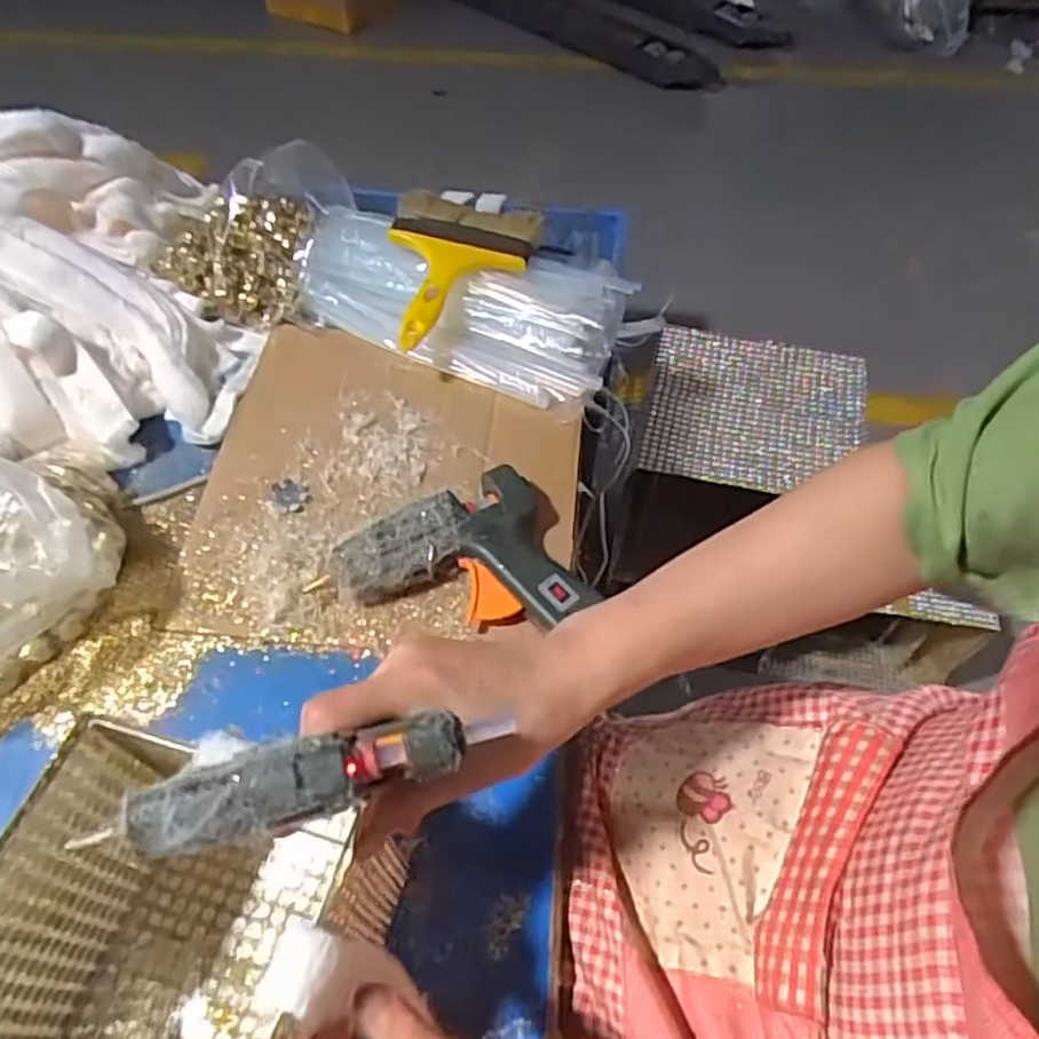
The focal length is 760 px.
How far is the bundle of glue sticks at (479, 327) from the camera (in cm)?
71.3
